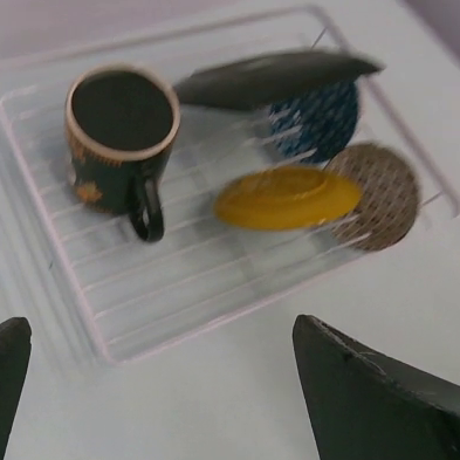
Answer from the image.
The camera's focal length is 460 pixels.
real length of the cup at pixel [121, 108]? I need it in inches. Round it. 6
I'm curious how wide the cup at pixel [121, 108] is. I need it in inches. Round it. 4
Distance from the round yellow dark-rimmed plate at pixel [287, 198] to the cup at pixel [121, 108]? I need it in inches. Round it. 7
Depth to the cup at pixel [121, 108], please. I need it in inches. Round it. 16
